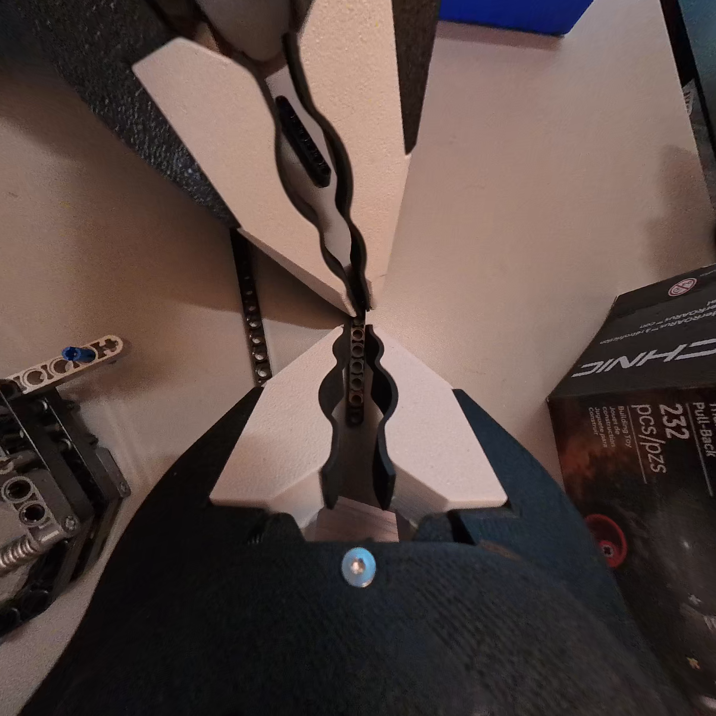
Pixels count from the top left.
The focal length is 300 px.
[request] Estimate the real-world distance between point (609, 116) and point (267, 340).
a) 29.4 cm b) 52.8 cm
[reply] a
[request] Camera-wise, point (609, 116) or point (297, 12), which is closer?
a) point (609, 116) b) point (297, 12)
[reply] b
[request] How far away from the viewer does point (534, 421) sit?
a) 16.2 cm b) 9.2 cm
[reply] a
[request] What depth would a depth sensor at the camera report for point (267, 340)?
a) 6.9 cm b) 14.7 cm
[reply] b
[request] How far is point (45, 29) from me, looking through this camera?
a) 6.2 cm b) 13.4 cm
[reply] a
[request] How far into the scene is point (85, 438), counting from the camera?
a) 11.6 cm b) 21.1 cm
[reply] a
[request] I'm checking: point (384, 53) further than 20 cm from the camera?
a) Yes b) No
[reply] b
